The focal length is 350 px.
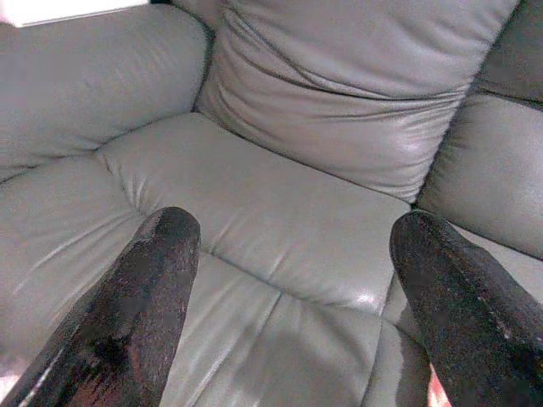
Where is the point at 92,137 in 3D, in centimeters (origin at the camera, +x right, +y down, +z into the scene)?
(-33.0, -11.9, 62.2)

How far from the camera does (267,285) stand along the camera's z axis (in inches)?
19.67

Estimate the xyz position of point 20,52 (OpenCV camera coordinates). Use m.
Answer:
(-0.407, -0.241, 0.550)

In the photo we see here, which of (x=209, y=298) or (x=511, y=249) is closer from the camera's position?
(x=209, y=298)

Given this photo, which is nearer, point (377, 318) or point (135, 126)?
point (377, 318)

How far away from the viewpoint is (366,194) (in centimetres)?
67.6

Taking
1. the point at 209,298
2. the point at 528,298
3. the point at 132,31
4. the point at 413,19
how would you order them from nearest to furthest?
the point at 528,298 → the point at 209,298 → the point at 413,19 → the point at 132,31

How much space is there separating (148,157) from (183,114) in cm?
20.0

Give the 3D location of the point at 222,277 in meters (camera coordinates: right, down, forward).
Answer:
(-0.074, 0.105, 0.489)

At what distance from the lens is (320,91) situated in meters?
0.658

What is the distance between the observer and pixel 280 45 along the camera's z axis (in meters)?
0.650

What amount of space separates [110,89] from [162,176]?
193 millimetres

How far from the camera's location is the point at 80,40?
0.619 m

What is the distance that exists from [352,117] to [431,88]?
0.148 meters

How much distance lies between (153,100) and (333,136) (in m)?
0.378

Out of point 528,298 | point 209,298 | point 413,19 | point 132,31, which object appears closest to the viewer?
point 528,298

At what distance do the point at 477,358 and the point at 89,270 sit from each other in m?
0.492

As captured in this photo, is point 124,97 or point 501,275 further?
point 124,97

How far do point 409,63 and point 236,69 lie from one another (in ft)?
1.097

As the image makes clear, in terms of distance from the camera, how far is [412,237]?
94 millimetres

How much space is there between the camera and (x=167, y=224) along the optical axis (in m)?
0.089

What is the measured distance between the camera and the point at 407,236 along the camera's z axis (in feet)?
0.317

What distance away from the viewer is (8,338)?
45.6cm
